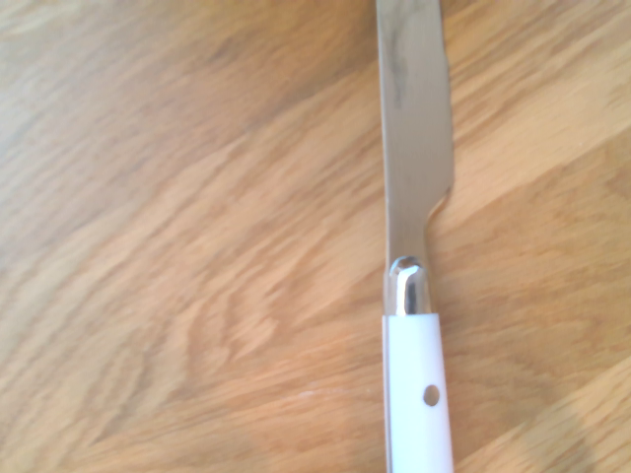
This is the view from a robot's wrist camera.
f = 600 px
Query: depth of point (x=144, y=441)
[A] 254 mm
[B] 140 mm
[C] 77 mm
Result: [B] 140 mm
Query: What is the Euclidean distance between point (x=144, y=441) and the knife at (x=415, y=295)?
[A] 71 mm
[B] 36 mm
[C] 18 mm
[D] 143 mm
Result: [A] 71 mm
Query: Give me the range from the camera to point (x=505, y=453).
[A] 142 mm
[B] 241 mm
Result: [A] 142 mm
